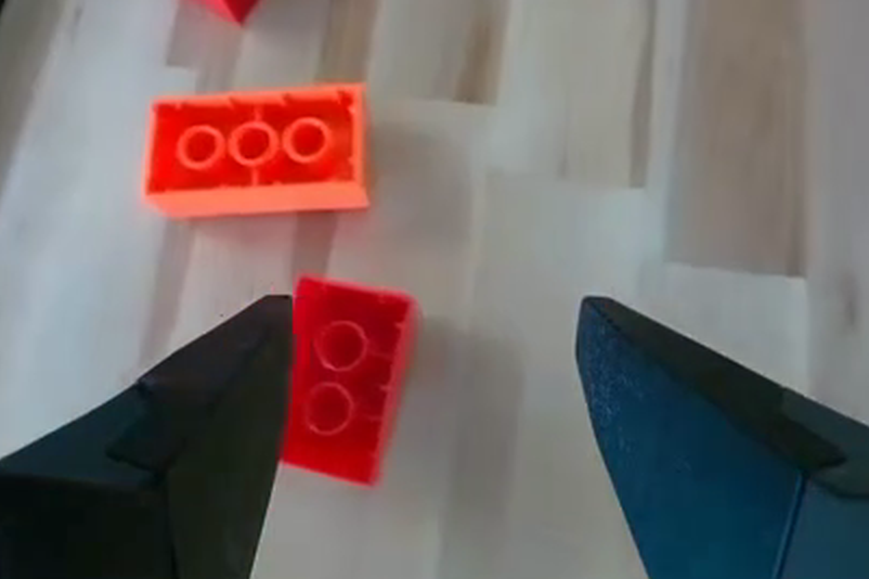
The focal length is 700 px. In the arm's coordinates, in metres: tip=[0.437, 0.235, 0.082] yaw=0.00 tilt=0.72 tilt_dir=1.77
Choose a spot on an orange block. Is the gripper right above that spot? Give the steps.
Orange block: pixel (256, 152)
Spot straight below the gripper: (478, 392)
Gap right in the image ≈ -0.062 m
Gap up in the image ≈ 0.069 m
Image right, in the arm's axes = (cos(yaw), sin(yaw)) = (cos(0.00), sin(0.00)) = (1.000, 0.000)
Image up, in the arm's axes = (-sin(yaw), cos(yaw)) = (0.000, 1.000)
Move = gap right × image right + gap up × image up = -0.062 × (1.000, 0.000) + 0.069 × (0.000, 1.000) = (-0.062, 0.069) m
Target = tip + move = (0.437, 0.235) + (-0.062, 0.069) = (0.375, 0.304) m
Length of the move = √((-0.062)² + 0.069²) = 0.093 m
Lined up (within 0.02 m)? 0.093 ≥ 0.02, so no
